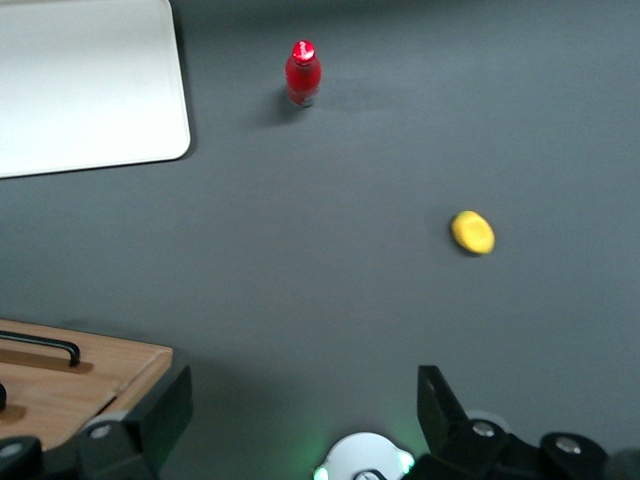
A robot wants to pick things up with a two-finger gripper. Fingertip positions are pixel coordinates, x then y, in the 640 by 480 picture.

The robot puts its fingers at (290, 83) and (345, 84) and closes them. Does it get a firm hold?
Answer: No

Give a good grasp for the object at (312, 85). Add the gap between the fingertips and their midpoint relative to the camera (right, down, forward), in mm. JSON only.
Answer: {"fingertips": [[275, 60], [330, 65]], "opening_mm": 72, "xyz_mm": [-28, -229, 495]}

